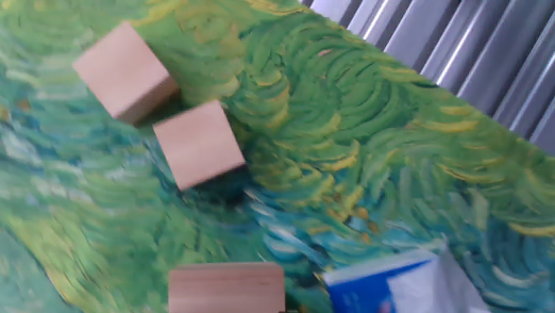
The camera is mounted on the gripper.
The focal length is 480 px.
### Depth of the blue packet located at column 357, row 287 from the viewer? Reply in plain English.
Roughly 41 cm.

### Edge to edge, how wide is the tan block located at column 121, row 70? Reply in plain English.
It measures about 6 cm.

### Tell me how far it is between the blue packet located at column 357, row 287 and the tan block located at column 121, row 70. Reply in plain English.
Roughly 27 cm.

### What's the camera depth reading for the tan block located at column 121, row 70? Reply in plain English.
Estimated at 40 cm.

